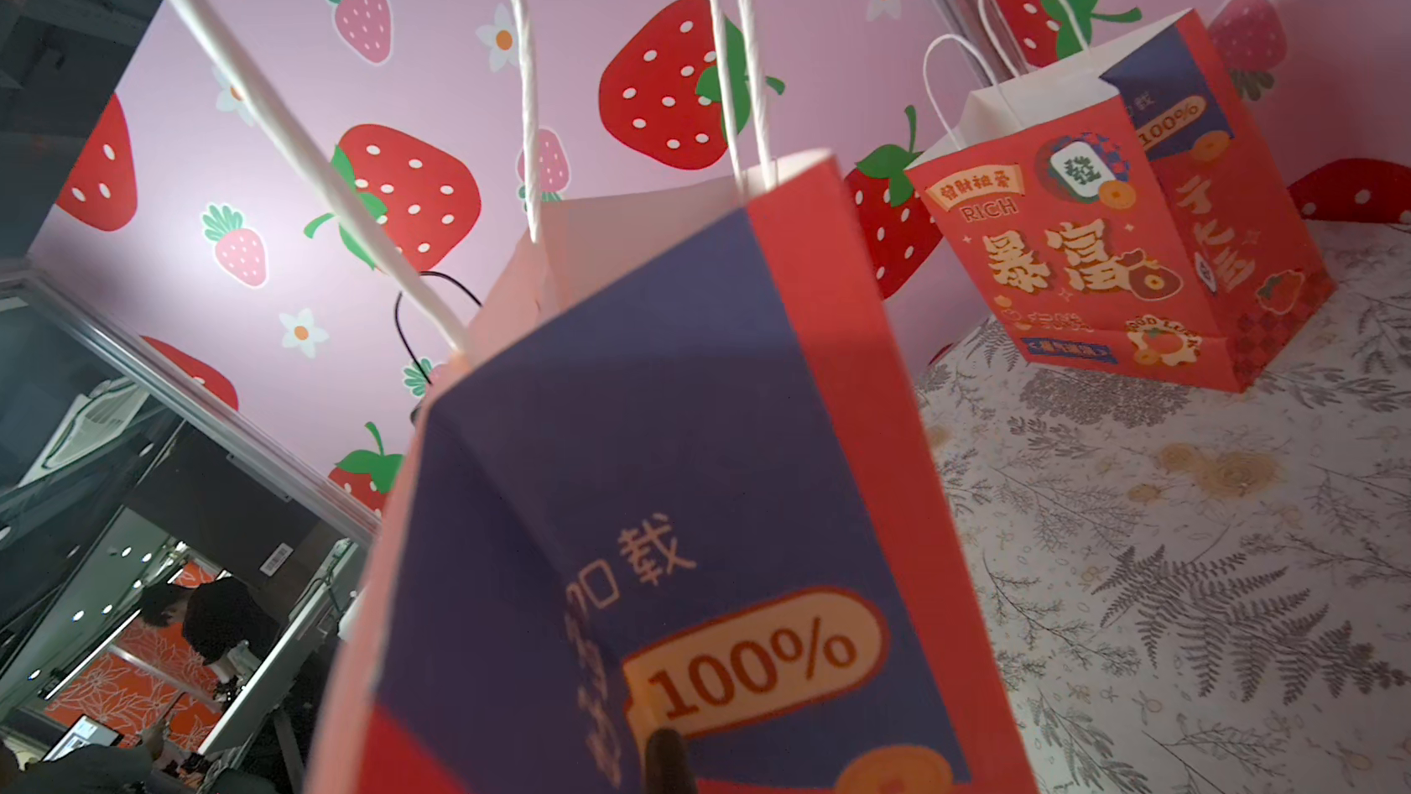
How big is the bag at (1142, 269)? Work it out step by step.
Real span: about 29.1 cm
Edge pixels: (1042, 68), (1201, 385)
Span in pixels = sqrt((1201 - 1042)^2 + (385 - 68)^2) = 355 px
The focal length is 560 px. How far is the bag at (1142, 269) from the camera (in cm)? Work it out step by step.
Depth = focal length * real span / span in pixels = 560 * 29.1 / 355 = 45.9 cm
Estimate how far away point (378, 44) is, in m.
0.655
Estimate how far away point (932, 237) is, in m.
0.780
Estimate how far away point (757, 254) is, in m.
0.073
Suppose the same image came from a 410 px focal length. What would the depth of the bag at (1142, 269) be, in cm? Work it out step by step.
Depth = focal length * real span / span in pixels = 410 * 29.1 / 355 = 33.6 cm
